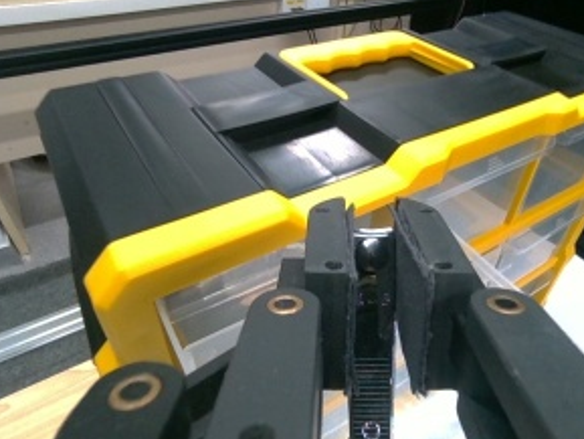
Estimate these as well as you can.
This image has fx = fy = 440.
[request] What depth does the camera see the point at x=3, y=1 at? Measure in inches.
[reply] roughly 42in
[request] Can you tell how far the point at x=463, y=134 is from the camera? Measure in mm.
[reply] roughly 208mm
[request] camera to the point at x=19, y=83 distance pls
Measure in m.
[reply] roughly 1.18m
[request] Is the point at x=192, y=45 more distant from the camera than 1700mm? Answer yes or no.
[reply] no
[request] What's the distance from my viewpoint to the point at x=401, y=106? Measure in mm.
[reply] roughly 228mm
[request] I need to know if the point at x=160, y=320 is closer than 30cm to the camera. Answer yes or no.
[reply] yes
